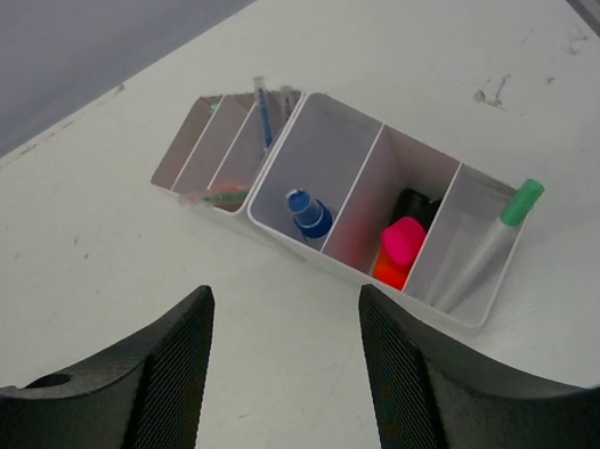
Question: Looking at this photo, what's the depth of the green-topped marker at x=488, y=243?
[A] 16.9 inches [B] 11.3 inches
Answer: B

Question: Looking at this photo, what's the depth of the organizer at x=332, y=147?
[A] 12.3 inches [B] 28.4 inches [C] 18.7 inches
Answer: A

Question: Looking at this photo, what's the depth of the blue-capped bottle at x=308, y=212?
[A] 4.9 inches [B] 10.7 inches [C] 23.5 inches [D] 2.2 inches
Answer: B

Question: Looking at this photo, what's the depth of the point at x=10, y=259?
[A] 12.3 inches [B] 20.8 inches [C] 7.3 inches
Answer: B

